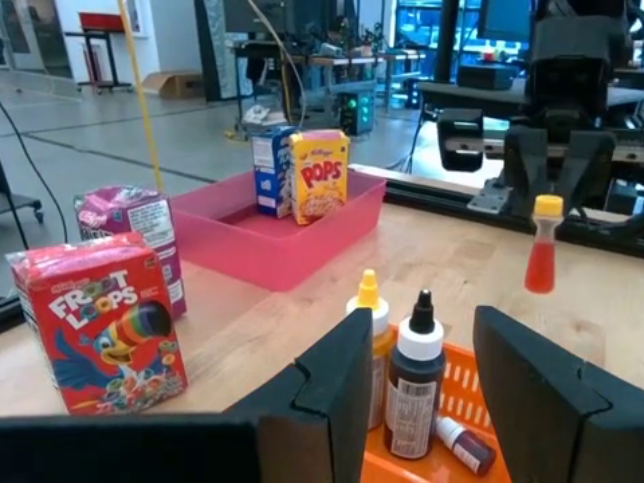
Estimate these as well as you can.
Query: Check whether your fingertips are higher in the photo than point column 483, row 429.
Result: yes
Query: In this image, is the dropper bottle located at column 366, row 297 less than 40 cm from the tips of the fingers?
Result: yes
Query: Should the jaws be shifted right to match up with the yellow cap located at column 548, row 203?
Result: yes
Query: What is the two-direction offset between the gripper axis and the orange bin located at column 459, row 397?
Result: 46 mm right and 154 mm down
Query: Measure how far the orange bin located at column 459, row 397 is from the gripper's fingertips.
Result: 226 mm
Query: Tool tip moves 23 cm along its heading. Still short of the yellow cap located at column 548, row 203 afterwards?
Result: no
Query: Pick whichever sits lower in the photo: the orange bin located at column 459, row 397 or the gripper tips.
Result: the orange bin located at column 459, row 397
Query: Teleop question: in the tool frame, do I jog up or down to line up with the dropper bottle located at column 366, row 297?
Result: down
